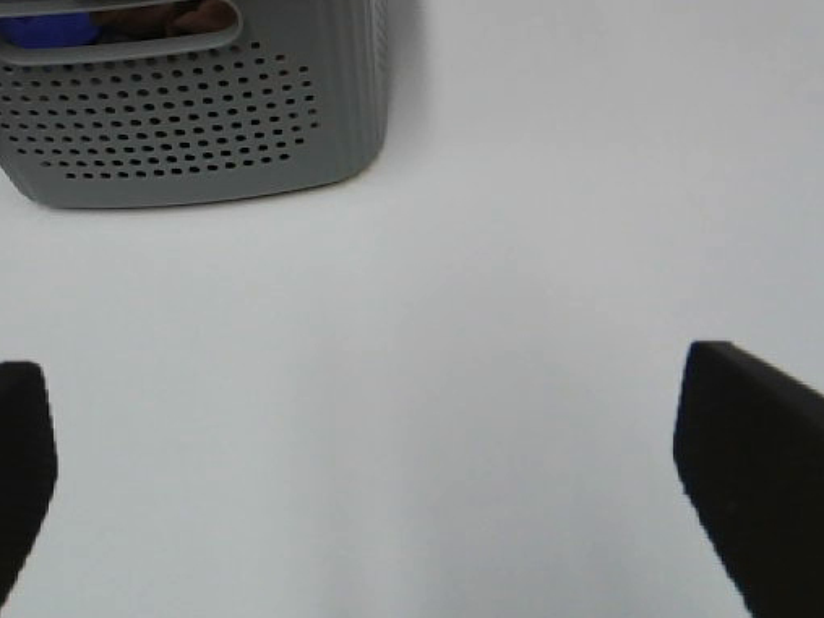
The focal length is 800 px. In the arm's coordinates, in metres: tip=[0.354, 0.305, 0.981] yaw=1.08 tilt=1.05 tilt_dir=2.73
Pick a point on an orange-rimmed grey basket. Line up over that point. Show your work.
Orange-rimmed grey basket: pixel (266, 104)
Where the gripper would land: below the image
Offset right in the image: about -0.067 m
Offset up in the image: about 0.252 m
Image right, in the arm's axes = (cos(yaw), sin(yaw)) = (cos(1.08), sin(1.08)) = (0.471, 0.882)
Image up, in the arm's axes = (-sin(yaw), cos(yaw)) = (-0.882, 0.471)
Move = offset right * image right + offset up * image up = -0.067 * (0.471, 0.882) + 0.252 * (-0.882, 0.471) = (-0.254, 0.060) m
Target = tip + move = (0.354, 0.305) + (-0.254, 0.060) = (0.100, 0.365) m
Distance to move = sqrt((-0.254)^2 + 0.060^2) = 0.261 m
Lined up before the move (within 0.02 m)? 0.261 >= 0.02, so no
